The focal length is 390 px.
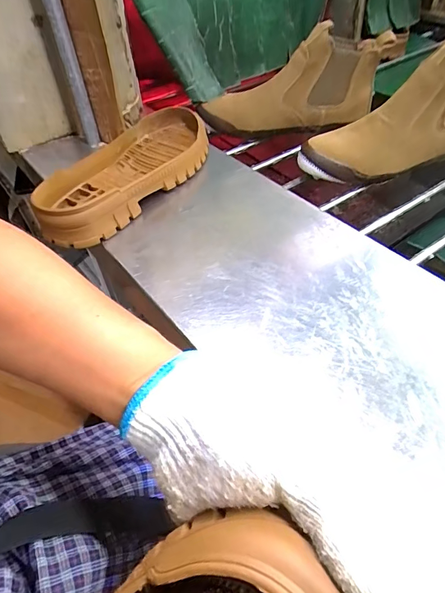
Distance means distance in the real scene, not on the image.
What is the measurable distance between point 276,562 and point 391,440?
16.8 cm

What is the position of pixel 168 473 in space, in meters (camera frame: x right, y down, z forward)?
(-0.028, 0.092, 0.205)

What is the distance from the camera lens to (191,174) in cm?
54.1

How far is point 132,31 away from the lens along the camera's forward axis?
758 millimetres

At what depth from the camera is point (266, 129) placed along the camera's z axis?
0.654m

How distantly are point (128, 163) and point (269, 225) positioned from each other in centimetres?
23.4

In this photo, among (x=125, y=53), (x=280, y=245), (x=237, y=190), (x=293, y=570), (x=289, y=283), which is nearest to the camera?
(x=293, y=570)

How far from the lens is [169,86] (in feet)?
2.854

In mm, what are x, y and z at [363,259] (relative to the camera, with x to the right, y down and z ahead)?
(150, -39, 420)

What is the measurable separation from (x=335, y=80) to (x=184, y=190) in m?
0.308

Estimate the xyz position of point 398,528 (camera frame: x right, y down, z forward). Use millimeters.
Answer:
(111, 147, 250)

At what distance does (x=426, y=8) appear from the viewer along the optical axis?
1019 millimetres

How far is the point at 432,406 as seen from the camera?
0.302 metres

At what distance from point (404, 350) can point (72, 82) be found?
564 mm

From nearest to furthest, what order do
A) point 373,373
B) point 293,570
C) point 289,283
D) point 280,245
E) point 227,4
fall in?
point 293,570, point 373,373, point 289,283, point 280,245, point 227,4

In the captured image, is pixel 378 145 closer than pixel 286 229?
No

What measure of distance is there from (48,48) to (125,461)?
568 millimetres

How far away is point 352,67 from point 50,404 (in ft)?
3.147

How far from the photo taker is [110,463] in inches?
16.10

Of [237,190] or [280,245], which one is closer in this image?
[280,245]

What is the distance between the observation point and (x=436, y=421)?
0.294 meters

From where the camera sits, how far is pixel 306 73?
604 mm

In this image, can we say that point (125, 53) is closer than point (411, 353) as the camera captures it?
No
